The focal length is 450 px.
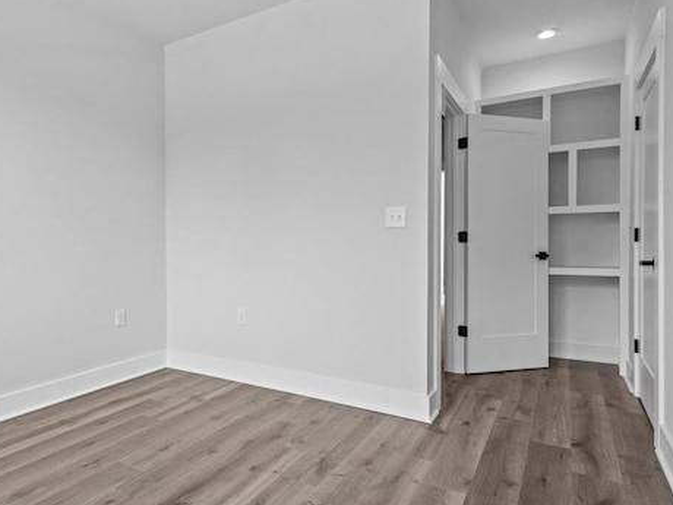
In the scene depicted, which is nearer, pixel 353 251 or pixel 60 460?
pixel 60 460

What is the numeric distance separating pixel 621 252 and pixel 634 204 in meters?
0.44

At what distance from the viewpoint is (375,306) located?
9.20 ft

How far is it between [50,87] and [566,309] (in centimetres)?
428

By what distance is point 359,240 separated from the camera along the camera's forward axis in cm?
284

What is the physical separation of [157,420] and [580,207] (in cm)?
342

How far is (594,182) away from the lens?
12.9 ft

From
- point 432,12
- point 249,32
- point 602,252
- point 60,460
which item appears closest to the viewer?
point 60,460

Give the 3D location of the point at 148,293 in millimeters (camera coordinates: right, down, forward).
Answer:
(-1498, 324, 3506)

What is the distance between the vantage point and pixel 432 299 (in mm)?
2727

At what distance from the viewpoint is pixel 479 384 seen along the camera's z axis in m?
3.30

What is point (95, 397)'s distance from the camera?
9.55 ft

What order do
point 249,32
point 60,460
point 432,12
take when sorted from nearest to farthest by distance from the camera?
point 60,460, point 432,12, point 249,32

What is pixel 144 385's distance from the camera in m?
3.16

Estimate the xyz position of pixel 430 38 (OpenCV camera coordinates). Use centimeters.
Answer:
(54, -123, 263)

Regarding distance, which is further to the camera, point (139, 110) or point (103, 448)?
point (139, 110)

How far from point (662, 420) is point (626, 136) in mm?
2194

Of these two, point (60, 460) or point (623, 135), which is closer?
point (60, 460)

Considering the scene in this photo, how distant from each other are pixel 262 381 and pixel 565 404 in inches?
76.8

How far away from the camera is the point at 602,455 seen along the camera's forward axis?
2.23 m

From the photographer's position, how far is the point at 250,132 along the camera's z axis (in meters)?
3.22

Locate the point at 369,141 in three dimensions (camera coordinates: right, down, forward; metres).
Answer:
(0.19, -0.68, 2.78)

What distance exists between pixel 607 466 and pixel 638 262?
5.10 feet
